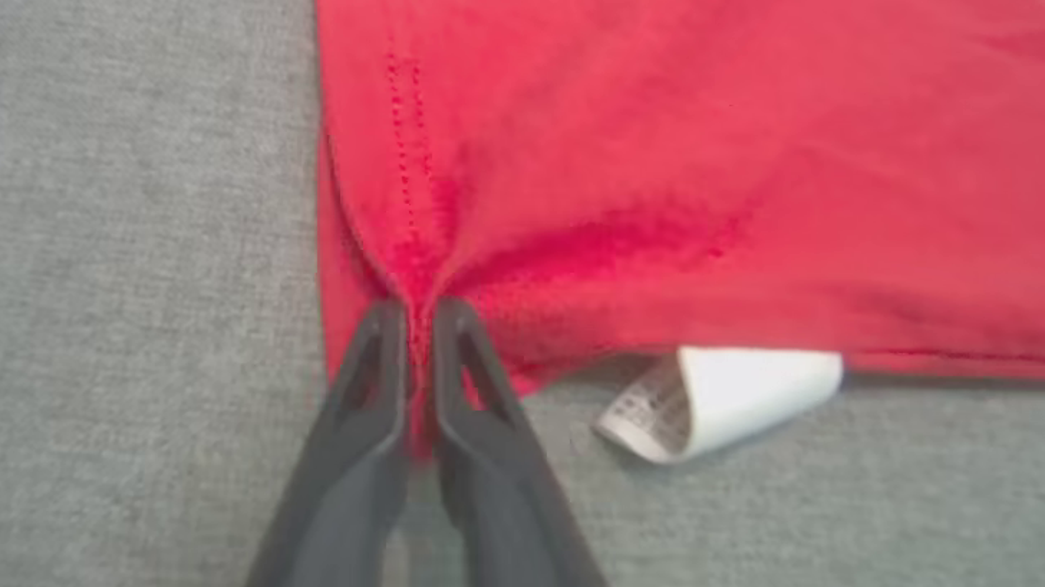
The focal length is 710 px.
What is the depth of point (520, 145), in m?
0.120
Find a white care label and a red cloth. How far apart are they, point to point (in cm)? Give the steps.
White care label: pixel (719, 396), depth ≈ 10.1 cm
Red cloth: pixel (432, 240), depth ≈ 10.9 cm
Gap across the image ≈ 4.7 cm
Depth gap = 10.9 - 10.1 = 0.8 cm
Distance = √(gap across the image² + depth gap²) = √(4.7² + 0.8²) = 4.8 cm
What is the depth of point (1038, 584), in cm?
10.6
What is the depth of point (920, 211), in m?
0.129
